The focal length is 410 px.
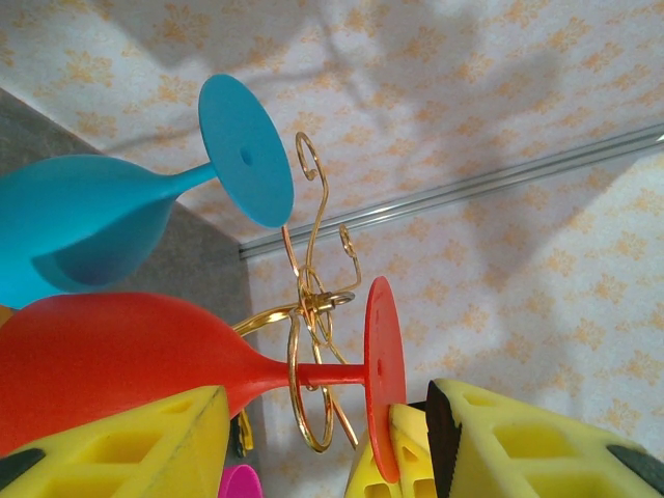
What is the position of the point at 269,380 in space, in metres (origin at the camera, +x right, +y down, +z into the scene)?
(-0.023, 0.053, 0.166)

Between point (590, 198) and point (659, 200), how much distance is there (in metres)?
0.11

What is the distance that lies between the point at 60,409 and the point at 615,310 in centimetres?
86.3

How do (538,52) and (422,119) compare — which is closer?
(538,52)

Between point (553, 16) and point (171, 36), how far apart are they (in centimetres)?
45.8

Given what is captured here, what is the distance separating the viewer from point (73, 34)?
1.359ft

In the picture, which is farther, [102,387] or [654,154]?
[654,154]

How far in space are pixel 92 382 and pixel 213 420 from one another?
10.7 cm

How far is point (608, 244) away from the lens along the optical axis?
2.544ft

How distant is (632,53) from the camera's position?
59.0 centimetres

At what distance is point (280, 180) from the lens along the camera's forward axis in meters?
0.21

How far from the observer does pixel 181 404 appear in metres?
0.08

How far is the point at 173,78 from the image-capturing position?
490 mm

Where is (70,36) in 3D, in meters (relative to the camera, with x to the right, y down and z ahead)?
(-0.265, -0.219, 0.416)

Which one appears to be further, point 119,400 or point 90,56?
point 90,56

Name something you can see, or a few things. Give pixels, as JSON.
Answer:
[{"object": "thin gold wire rack", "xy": [311, 303]}, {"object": "blue wine glass", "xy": [93, 223]}]

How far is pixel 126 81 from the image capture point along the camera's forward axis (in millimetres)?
480

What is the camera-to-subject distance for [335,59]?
0.51m
